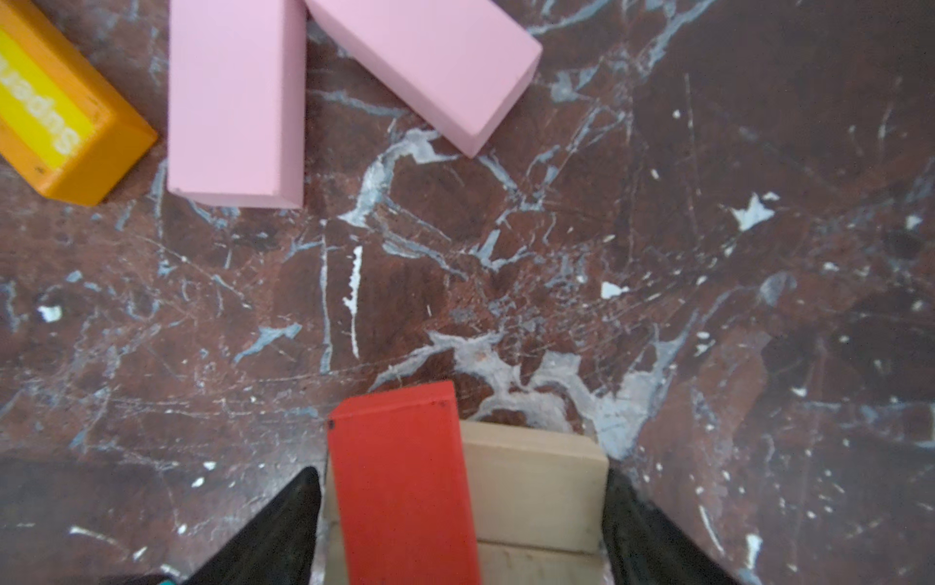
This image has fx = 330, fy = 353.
<question>From the camera's view, would pushing the orange block at (76,137) on its right side make it slide toward the pale pink block at (235,41)?</question>
<answer>no</answer>
<question>If the image were rotated by four quarter turns, would the pale pink block at (235,41) sit on the left or right?</question>
<answer>left</answer>
<question>Treating the image as a 2D array with row 0 at the bottom, is the orange block at (76,137) in a higher-numbered row than the pale pink block at (235,41)?</question>
<answer>no</answer>
